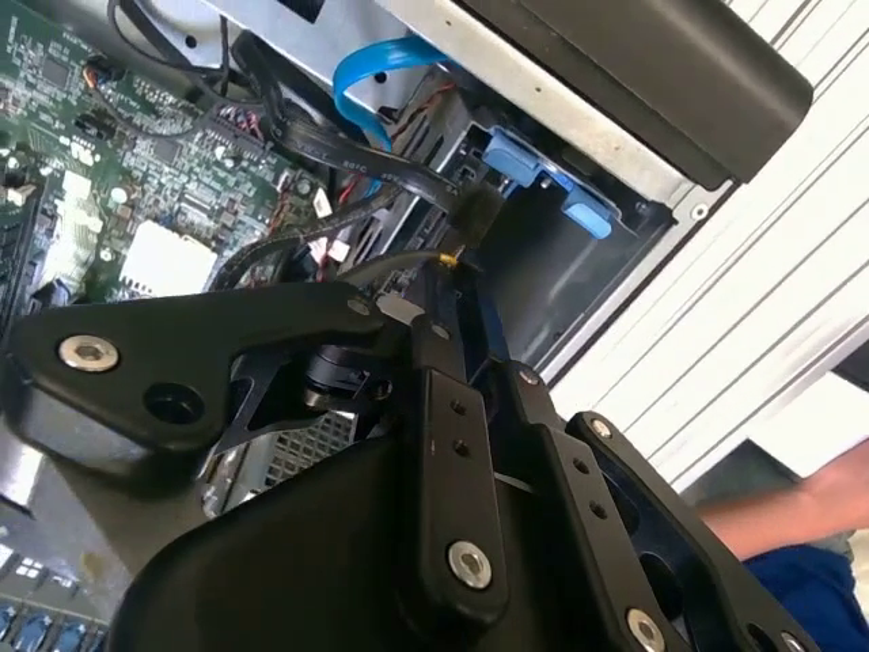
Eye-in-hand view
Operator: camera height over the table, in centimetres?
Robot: 30.6 cm
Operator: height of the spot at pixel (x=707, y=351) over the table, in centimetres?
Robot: 0.0 cm
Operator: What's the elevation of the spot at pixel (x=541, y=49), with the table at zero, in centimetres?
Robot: 15.5 cm
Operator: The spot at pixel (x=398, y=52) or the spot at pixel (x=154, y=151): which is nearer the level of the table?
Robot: the spot at pixel (x=154, y=151)
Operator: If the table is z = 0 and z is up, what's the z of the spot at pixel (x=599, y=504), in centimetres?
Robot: 25.0 cm
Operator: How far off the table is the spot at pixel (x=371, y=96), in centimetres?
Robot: 8.1 cm
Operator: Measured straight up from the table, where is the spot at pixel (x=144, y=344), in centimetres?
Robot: 24.3 cm
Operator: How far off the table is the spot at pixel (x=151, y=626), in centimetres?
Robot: 27.7 cm
